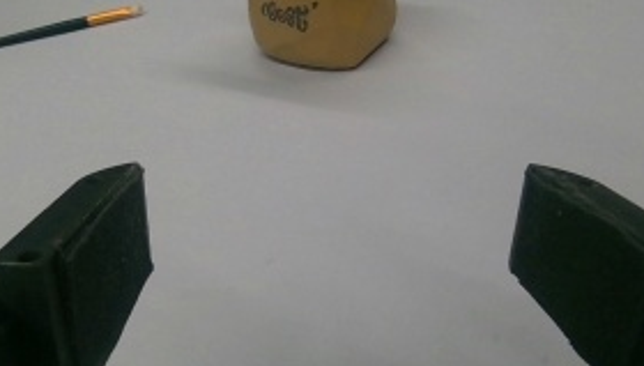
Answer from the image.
### How far is the point at (77, 72) from me, looking through this camera? No need to be exact. Don't use digits.
thirty-two centimetres

### How far is the point at (619, 19) from me, looking through this camera? No need to be exact. Don't use digits.
twenty-nine centimetres

### How far is the point at (178, 35) from me, looking through this camera? No need to be exact. Don't use digits.
thirty-five centimetres

### How far is the point at (320, 86) from me, looking through this camera? No need to be exact. Don't use digits.
twenty-seven centimetres

### How far is the point at (465, 5) from me, looking through this camera? No need to be exact. Don't use digits.
thirty-three centimetres

### How far is the point at (454, 42) from me, looking through this camera? No need to be exact. Don't use digits.
twenty-nine centimetres

### Give me the range from the camera to the point at (116, 12). No need to be exact. Don't use digits.
thirty-eight centimetres

